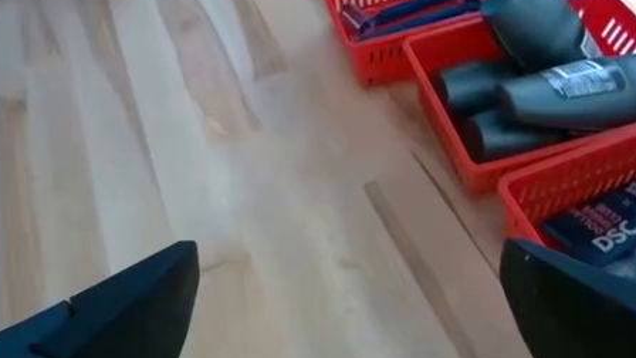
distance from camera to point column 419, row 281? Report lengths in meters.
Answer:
0.278 meters
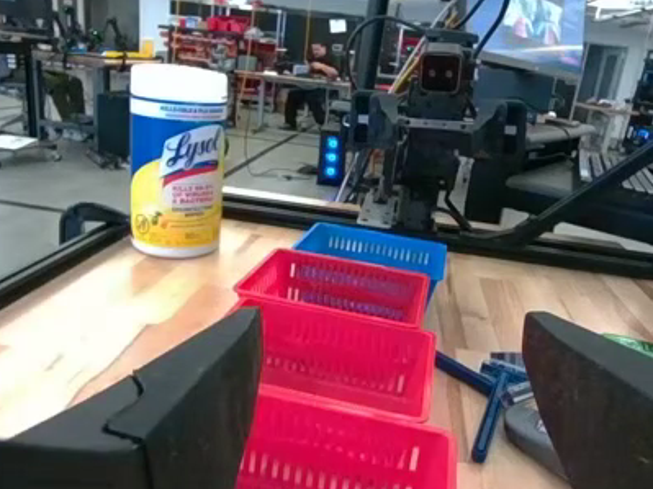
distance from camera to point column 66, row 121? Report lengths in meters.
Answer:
3.623 meters
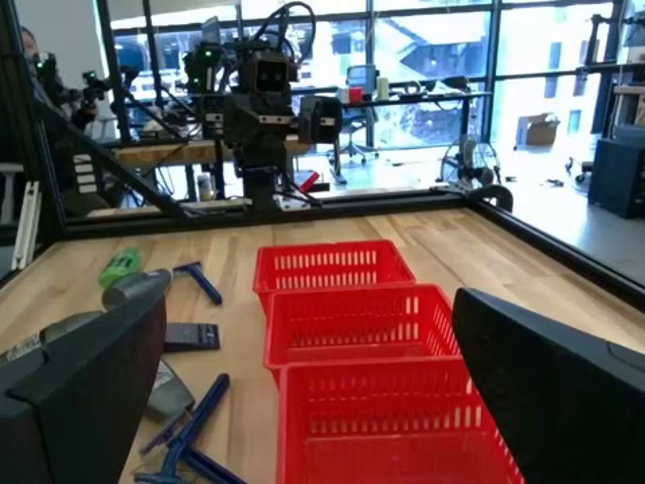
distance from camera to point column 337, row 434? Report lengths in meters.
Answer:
0.303 meters
